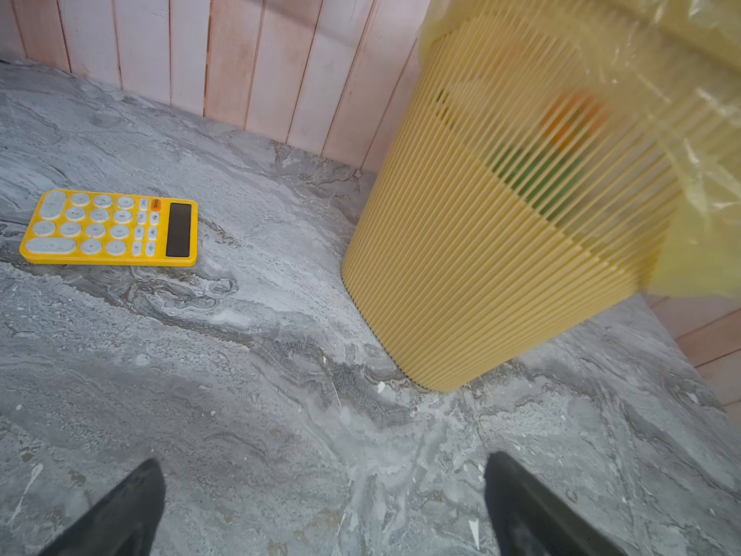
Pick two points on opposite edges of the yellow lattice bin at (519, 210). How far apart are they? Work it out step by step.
Real size ≈ 18.7 cm
Opposite edges: (416, 89), (647, 280)
Size in the image = √((647 - 416)² + (280 - 89)²) = 300 px
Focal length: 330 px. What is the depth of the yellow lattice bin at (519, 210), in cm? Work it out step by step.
Distance = focal length × real size / size in the image = 330 × 18.7 / 300 = 20.6 cm
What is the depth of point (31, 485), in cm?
19.9
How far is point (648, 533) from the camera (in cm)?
32.5
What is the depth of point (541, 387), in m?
0.39
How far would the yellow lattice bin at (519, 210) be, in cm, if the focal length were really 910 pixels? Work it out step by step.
Distance = focal length × real size / size in the image = 910 × 18.7 / 300 = 56.7 cm
